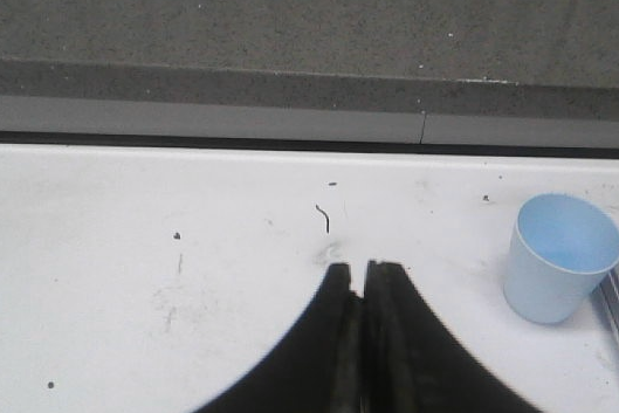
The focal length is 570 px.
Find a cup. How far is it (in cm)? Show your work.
Location: (566, 243)
Opposite edges: (509, 304), (594, 206)
Span in the image = √((594 - 509)² + (304 - 206)²) = 130 px
Actual span ≈ 10.0 cm
Depth = focal length · actual span / span in the image = 570 · 10.0 / 130 = 43.8 cm
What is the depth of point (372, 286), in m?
0.113
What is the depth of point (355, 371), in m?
0.085
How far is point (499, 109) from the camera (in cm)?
54.1
